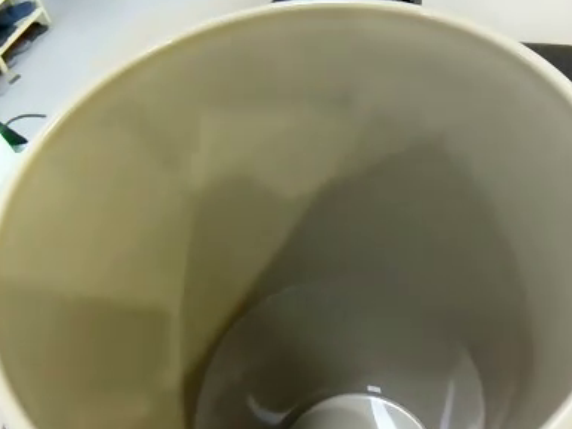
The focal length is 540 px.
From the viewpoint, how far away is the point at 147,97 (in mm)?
115

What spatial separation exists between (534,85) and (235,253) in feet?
0.279

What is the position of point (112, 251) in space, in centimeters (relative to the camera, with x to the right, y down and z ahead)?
(-3.8, 0.8, 11.5)

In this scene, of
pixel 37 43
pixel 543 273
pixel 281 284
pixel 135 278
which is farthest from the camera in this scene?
pixel 37 43

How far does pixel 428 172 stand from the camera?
12.2 cm

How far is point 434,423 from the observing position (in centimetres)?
15.2

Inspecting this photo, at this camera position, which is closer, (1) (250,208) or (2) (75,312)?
(2) (75,312)

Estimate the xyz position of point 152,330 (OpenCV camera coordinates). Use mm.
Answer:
(-33, 28, 126)

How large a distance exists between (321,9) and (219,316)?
0.085 m

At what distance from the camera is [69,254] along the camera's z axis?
0.104m

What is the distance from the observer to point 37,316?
0.299ft

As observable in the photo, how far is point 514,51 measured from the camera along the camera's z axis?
92mm

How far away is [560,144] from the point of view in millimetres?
88

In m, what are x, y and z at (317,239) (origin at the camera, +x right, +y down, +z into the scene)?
(0.008, 0.007, 0.146)

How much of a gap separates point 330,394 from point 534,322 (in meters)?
0.080

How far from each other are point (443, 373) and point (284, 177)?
75mm

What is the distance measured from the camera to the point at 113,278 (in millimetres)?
115

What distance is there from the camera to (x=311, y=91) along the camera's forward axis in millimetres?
122

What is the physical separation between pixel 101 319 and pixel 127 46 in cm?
41.1

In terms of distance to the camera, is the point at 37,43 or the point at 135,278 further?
the point at 37,43

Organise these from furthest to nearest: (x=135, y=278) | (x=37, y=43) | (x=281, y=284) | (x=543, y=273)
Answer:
(x=37, y=43) > (x=281, y=284) > (x=135, y=278) > (x=543, y=273)

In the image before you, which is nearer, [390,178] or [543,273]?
[543,273]
